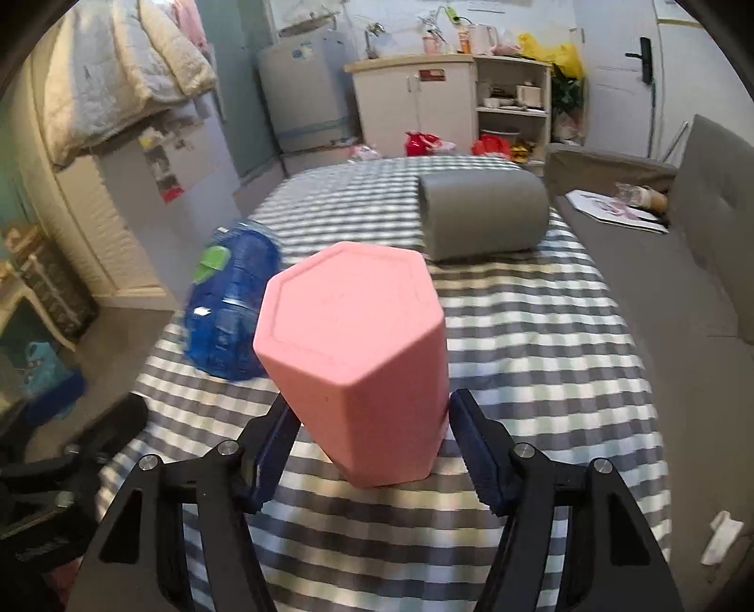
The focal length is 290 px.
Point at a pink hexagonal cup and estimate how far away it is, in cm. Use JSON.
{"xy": [349, 338], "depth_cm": 7.3}
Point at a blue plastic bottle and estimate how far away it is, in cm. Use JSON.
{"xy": [241, 255], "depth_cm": 17.3}
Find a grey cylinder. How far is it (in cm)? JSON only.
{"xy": [475, 213], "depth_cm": 18.8}
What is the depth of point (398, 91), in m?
1.332
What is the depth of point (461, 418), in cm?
9.6
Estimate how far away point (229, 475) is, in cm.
6.3
